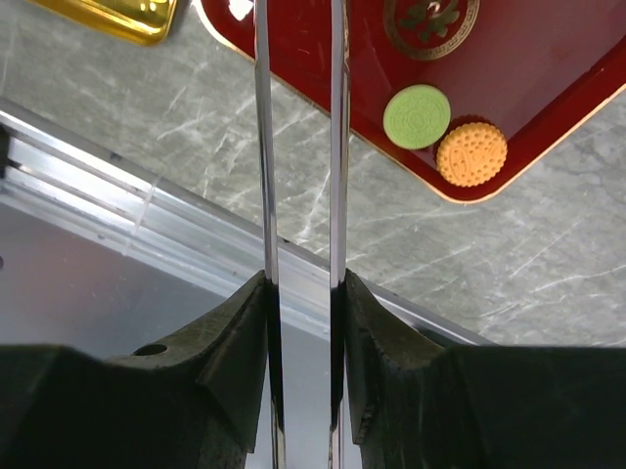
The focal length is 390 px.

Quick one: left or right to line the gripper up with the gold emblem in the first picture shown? right
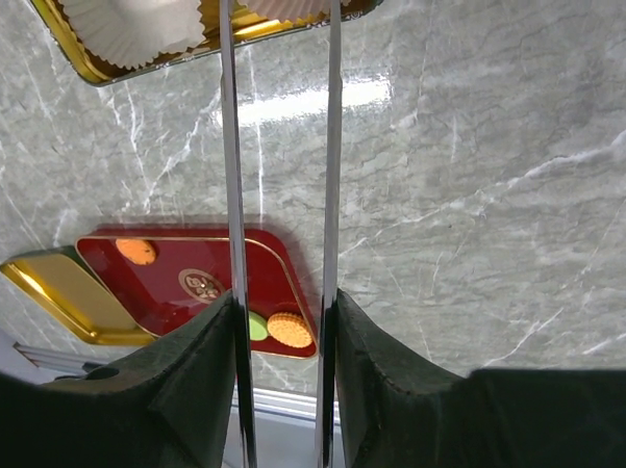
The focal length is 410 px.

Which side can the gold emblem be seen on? left
